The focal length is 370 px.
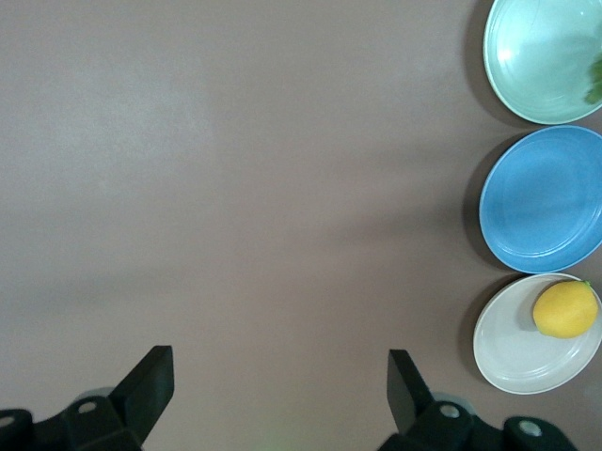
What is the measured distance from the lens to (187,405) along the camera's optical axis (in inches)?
21.07

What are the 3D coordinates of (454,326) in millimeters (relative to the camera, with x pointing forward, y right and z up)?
(535, 222, -143)

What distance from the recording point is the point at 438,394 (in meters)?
0.560

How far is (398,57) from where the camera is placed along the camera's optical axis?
0.438m

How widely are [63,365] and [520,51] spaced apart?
72.7 cm

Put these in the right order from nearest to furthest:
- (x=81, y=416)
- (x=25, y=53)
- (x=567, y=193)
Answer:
(x=81, y=416), (x=25, y=53), (x=567, y=193)

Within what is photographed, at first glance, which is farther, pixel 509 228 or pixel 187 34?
pixel 509 228

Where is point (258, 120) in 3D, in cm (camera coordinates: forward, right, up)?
(44.4, -5.6, 13.3)

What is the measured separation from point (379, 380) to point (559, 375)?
276 millimetres

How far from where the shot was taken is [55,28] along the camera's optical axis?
404 millimetres

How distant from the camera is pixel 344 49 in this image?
0.431 metres

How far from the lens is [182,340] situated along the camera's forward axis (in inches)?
20.02

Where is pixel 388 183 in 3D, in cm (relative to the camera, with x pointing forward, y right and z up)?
(47.5, 11.1, 6.0)

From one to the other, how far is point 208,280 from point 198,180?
0.439 ft

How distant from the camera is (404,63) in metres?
0.440

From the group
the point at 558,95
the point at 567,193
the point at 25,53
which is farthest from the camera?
the point at 567,193

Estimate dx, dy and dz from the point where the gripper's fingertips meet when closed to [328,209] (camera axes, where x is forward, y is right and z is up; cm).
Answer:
(31.4, 4.3, 8.8)

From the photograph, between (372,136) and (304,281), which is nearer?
(372,136)

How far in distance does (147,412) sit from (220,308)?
0.382 meters

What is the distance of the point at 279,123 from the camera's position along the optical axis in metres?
0.446

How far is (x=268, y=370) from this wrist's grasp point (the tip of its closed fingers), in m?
0.396

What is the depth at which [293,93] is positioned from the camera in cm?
43.9

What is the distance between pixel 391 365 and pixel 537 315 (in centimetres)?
47.0

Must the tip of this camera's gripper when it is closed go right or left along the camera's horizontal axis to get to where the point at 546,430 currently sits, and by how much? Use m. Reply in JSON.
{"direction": "right", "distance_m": 0.074}

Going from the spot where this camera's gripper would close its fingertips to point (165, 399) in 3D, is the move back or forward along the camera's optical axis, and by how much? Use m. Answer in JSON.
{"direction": "back", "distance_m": 0.020}

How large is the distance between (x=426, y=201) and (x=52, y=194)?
0.476m
